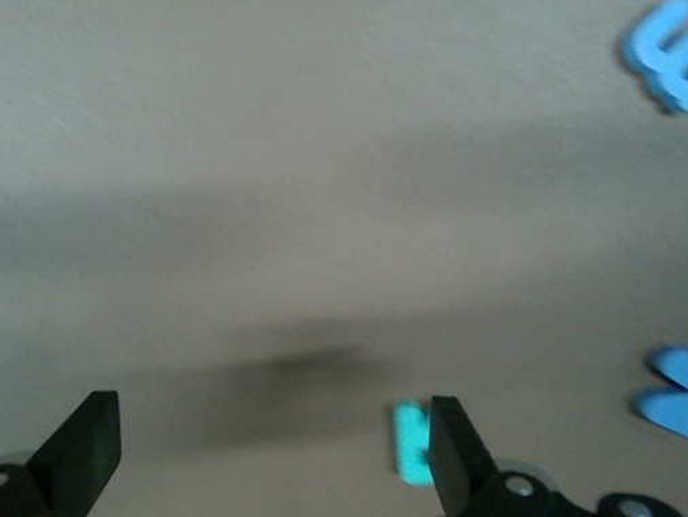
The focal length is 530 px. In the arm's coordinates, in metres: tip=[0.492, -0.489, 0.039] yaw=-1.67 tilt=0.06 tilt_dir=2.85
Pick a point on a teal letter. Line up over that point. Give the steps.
Teal letter: at (411, 440)
Spot straight below the gripper: (283, 363)
Gap right in the picture ≈ 0.049 m
Gap up in the picture ≈ -0.030 m
Picture right, in the arm's axes = (cos(yaw), sin(yaw)) = (cos(-1.67), sin(-1.67)) = (-0.099, -0.995)
Picture up, in the arm's axes = (-sin(yaw), cos(yaw)) = (0.995, -0.099)
Move = gap right × picture right + gap up × picture up = 0.049 × (-0.099, -0.995) + (-0.030) × (0.995, -0.099) = (-0.035, -0.046) m
Target = tip + move = (0.492, -0.489) + (-0.035, -0.046) = (0.457, -0.535) m
Distance to move = √((-0.035)² + (-0.046)²) = 0.058 m
Lined up already (within 0.02 m)? 0.058 ≥ 0.02, so no
